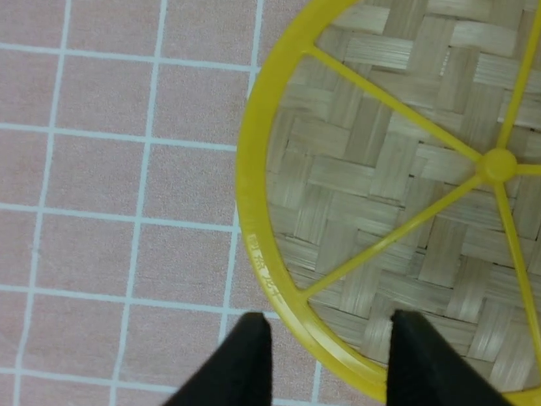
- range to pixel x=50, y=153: 11.8 in
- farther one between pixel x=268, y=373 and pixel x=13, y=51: Pixel x=13, y=51
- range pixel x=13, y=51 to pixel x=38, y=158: 2.2 in
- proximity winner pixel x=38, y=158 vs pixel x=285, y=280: Pixel x=285, y=280
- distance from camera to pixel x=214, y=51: 11.4 in
